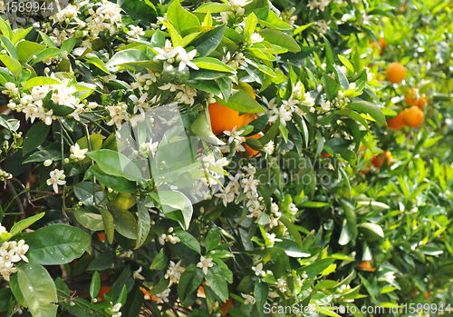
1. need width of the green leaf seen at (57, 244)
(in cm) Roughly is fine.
5 centimetres.
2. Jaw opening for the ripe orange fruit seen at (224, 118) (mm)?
61 millimetres.
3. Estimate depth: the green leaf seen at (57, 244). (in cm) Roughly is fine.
70 centimetres.
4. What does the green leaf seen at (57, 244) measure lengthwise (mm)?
85 millimetres.
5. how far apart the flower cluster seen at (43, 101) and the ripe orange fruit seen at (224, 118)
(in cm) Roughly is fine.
28 centimetres.
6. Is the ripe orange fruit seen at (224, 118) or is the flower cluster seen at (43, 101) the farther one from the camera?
The ripe orange fruit.
